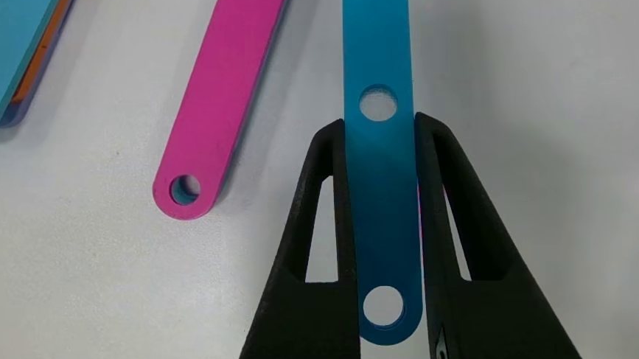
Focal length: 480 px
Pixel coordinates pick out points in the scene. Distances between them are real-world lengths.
How far would I have to move to get from point <39, 164> to point <495, 291> in a straight line?
Answer:
15.2 cm
is point <454, 175> closer than 5 cm to the camera
(Y/N)
Answer:
N
How far would I have to move to get from point <292, 190> to point <480, 24> in a straight line?
Answer:
8.7 cm
Tell me the distance between the camera and point <39, 164>.
Answer:
16.6 cm
Compare the depth of point <292, 190> and point <495, 291>; which is closer to the camera?
Answer:
point <495, 291>
